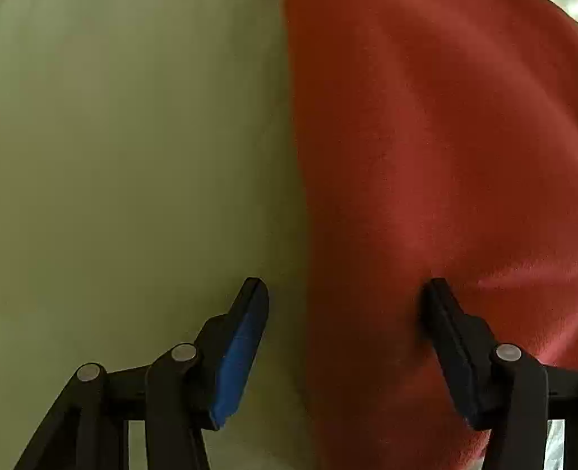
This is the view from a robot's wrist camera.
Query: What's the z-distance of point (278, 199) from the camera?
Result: Approximately 135 mm.
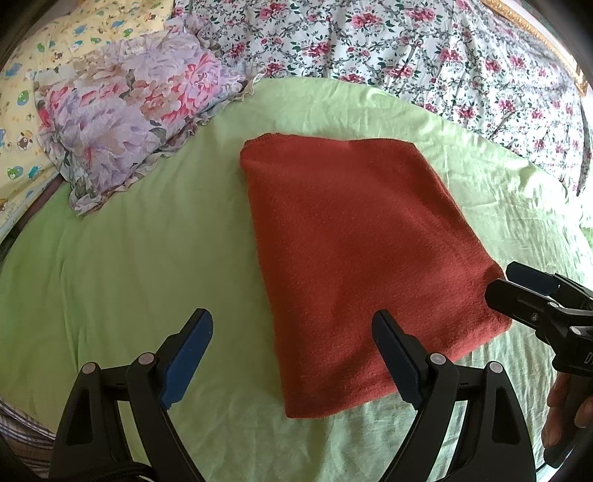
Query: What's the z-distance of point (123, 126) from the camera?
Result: Approximately 236 mm.
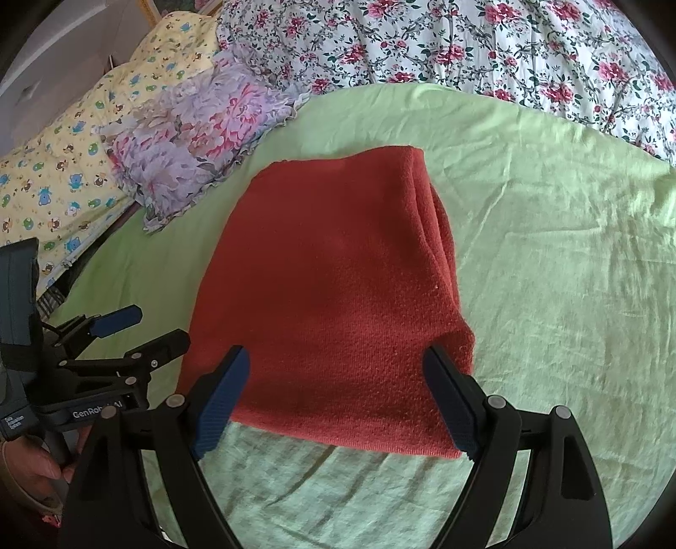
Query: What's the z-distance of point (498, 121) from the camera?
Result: Approximately 253 mm.
